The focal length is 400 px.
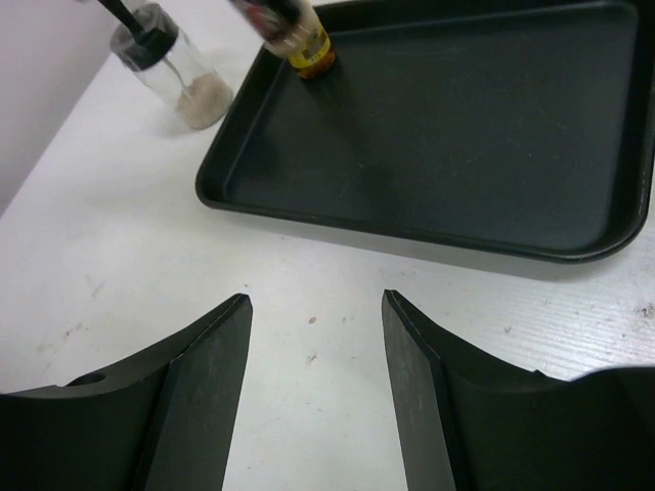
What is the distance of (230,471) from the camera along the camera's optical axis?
10.63 inches

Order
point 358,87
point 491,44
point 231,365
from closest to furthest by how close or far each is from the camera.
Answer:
point 231,365, point 491,44, point 358,87

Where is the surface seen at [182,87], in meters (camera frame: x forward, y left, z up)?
(0.396, 0.145, 0.160)

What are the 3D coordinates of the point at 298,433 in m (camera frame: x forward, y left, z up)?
(0.262, 0.020, -0.121)

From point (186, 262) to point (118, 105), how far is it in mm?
320

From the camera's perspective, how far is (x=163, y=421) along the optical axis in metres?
0.072

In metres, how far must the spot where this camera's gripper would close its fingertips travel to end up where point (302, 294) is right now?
0.157

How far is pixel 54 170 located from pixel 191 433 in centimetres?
59.9

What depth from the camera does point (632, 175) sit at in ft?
0.755

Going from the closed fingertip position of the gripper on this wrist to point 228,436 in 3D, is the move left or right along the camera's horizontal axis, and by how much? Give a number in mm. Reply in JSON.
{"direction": "left", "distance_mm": 24}

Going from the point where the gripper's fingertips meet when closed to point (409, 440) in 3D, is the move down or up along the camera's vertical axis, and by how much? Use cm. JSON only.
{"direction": "down", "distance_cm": 3.0}

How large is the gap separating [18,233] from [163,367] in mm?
577

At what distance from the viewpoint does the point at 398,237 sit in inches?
10.77

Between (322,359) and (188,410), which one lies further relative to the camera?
(322,359)

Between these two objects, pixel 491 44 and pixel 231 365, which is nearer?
pixel 231 365

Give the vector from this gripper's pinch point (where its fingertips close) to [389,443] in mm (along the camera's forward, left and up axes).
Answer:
(89, -41, -96)

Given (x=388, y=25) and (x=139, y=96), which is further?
(x=139, y=96)

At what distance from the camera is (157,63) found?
37.0 cm

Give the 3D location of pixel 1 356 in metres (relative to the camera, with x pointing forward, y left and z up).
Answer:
(0.424, 0.350, -0.115)

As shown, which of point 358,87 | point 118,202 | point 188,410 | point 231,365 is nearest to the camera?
point 188,410

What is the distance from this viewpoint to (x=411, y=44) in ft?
1.197

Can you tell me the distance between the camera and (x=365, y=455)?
24.0 cm

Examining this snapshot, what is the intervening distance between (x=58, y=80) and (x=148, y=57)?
1.287ft

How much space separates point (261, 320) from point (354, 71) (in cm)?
24.8

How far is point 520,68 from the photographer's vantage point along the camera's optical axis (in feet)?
1.006

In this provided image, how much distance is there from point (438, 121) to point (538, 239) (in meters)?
0.126

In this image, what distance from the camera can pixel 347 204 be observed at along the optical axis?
0.320 metres
